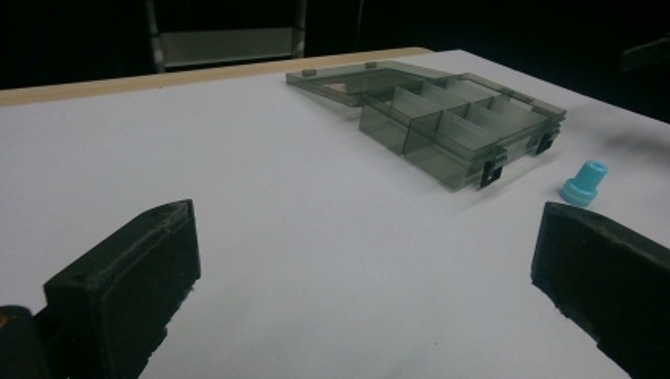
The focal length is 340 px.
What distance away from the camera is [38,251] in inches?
7.64

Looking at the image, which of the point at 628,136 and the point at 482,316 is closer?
the point at 482,316

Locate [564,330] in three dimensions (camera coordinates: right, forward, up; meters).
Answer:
(0.136, 0.201, -0.084)

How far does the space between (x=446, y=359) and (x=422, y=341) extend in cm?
1.4

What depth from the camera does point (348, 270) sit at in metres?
0.215

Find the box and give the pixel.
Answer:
(444, 128)

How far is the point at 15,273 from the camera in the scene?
182 mm

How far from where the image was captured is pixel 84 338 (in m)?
0.053

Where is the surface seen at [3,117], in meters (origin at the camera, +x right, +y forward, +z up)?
(-0.285, 0.293, 0.062)

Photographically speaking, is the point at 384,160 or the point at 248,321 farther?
the point at 384,160

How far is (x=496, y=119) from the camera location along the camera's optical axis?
0.352 meters

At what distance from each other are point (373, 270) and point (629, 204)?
27.8 centimetres

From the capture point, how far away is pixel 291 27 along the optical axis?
3.611 feet

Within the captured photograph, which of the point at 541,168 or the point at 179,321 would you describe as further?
the point at 541,168

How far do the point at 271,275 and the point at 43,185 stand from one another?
0.176 m

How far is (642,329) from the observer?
6.5 cm

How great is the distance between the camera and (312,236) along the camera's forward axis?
23.4 cm

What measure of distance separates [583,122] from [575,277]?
0.508 meters
